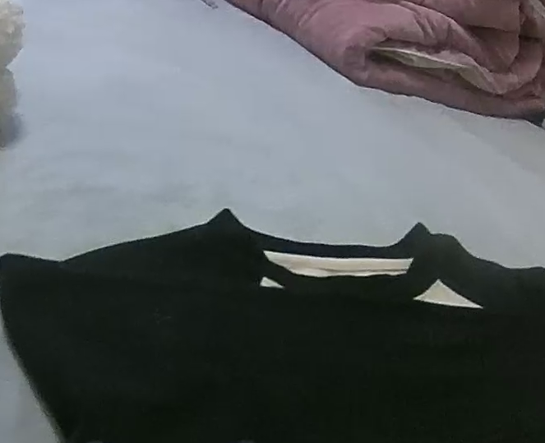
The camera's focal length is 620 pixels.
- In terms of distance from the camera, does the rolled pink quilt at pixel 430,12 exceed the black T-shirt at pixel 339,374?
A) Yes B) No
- A) Yes
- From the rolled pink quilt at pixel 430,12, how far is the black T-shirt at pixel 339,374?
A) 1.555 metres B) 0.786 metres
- B) 0.786 metres
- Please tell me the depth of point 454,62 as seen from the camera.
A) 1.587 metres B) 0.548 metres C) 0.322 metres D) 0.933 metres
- D) 0.933 metres
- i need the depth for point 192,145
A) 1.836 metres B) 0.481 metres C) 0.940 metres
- B) 0.481 metres
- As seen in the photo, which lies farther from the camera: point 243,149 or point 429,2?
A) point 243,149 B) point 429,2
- B) point 429,2
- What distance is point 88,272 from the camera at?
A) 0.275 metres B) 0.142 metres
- A) 0.275 metres
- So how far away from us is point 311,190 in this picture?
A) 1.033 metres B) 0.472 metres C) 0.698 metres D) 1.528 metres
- B) 0.472 metres
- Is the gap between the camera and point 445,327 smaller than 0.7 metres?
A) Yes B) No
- A) Yes
